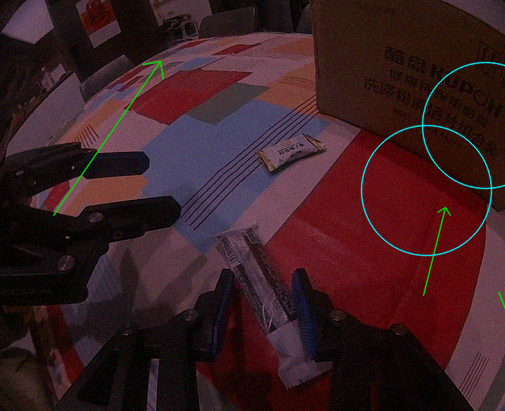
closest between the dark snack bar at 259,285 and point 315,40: the dark snack bar at 259,285
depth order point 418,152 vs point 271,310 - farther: point 418,152
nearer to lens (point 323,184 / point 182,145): point 323,184
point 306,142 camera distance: 0.18 m
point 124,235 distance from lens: 0.09 m
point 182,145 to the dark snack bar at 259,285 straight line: 0.18 m
